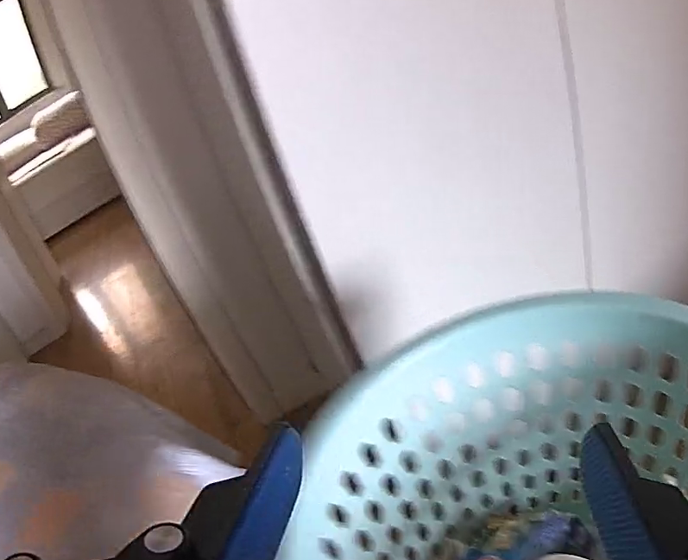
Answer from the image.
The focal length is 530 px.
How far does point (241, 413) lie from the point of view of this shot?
It's roughly 1444 mm from the lens.
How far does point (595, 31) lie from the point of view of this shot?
It's roughly 527 mm from the lens.
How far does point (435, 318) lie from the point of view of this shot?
It's roughly 593 mm from the lens.
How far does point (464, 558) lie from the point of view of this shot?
It's roughly 323 mm from the lens.
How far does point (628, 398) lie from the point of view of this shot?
It's roughly 281 mm from the lens.
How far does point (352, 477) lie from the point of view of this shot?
It's roughly 264 mm from the lens.
